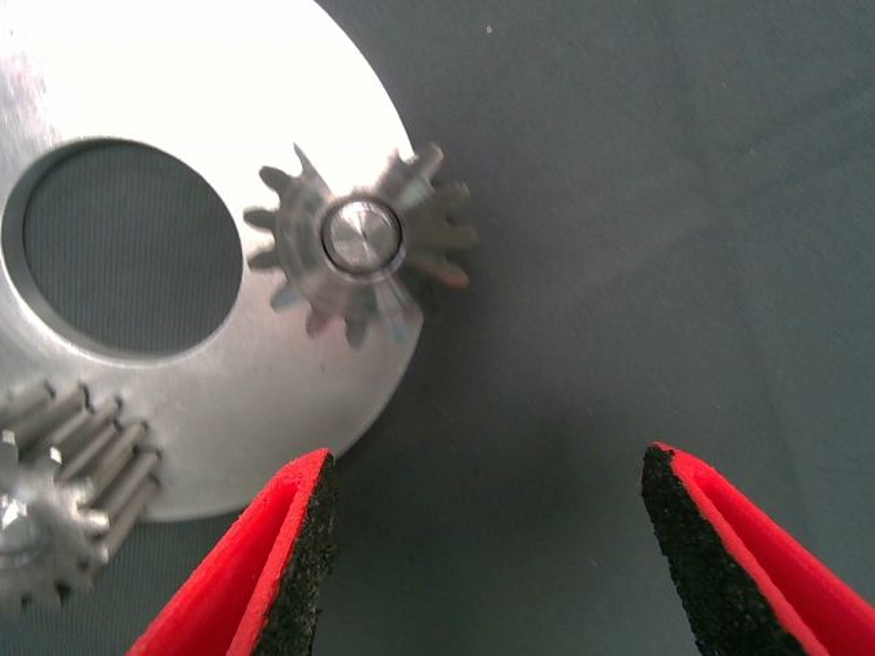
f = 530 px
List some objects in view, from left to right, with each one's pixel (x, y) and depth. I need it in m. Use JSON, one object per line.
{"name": "metal gear", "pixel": [75, 480], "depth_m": 0.111}
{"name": "round metal plate", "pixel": [227, 90], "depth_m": 0.115}
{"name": "metal gear", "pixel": [357, 258], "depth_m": 0.119}

